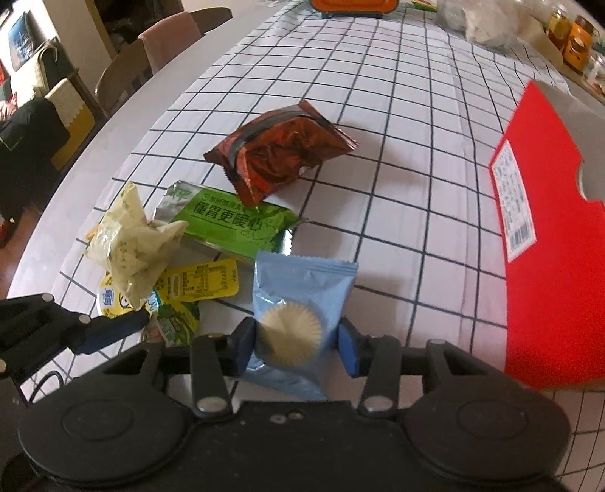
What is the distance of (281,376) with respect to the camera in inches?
5.06

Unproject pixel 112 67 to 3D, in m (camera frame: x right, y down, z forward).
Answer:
(-0.388, -0.399, 0.393)

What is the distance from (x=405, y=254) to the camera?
0.622ft

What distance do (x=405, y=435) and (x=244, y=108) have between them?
12.45 inches

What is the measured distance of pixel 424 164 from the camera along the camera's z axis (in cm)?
22.4

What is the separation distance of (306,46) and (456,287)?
0.393 meters

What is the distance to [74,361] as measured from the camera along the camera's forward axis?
6.71 inches

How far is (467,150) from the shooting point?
22.9 cm

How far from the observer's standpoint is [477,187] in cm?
21.0

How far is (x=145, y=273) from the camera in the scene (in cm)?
16.2

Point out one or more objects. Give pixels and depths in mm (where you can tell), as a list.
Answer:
- red-brown foil bag [280,151]: 188 mm
- green cracker pack [235,223]: 187 mm
- light blue cake packet [302,302]: 134 mm
- red box [545,242]

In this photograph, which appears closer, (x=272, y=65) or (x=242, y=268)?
(x=242, y=268)

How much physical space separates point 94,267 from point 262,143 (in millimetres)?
184

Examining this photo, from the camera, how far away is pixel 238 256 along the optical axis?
0.595 ft

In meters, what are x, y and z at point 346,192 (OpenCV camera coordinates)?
(0.039, -0.051, 0.216)

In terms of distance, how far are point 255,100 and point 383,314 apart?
0.261m

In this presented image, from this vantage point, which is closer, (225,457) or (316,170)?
(225,457)

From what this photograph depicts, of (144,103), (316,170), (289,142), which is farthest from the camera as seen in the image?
(144,103)
